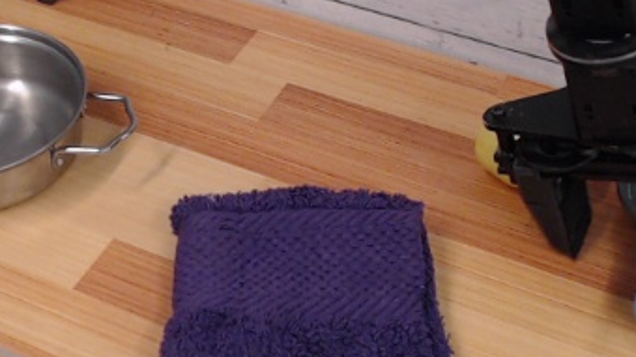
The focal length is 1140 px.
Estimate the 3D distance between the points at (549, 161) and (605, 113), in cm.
4.1
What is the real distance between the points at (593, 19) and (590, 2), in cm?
0.7
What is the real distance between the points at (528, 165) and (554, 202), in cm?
1.9
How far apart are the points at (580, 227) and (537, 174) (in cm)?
4.7
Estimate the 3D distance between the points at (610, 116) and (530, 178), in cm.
4.6
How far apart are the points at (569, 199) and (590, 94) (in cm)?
6.5
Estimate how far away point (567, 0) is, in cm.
35.9
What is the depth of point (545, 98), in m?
0.42
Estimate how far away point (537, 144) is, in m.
0.42
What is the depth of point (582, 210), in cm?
45.6
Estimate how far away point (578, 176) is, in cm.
42.8
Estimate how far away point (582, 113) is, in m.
0.39
